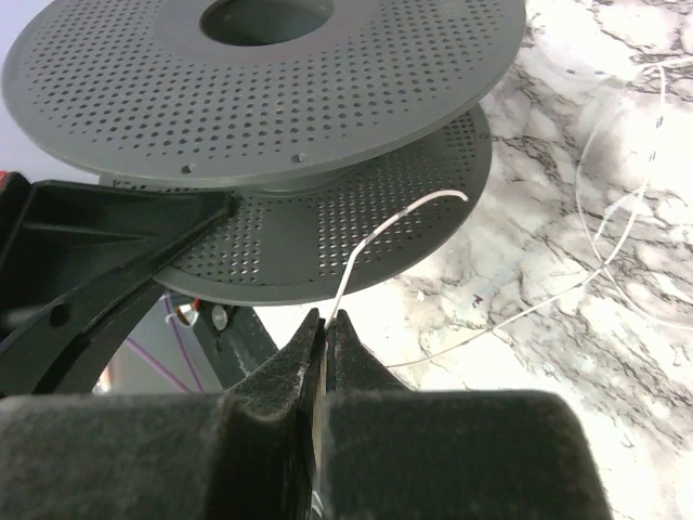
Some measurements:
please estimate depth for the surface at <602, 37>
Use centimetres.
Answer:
around 23.0 centimetres
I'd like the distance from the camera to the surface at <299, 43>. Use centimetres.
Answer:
around 14.5 centimetres
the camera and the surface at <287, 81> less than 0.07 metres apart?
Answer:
no
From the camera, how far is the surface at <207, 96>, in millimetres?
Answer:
around 130 millimetres
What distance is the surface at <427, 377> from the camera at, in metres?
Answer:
around 0.330 metres
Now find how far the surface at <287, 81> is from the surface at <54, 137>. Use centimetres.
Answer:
around 7.1 centimetres
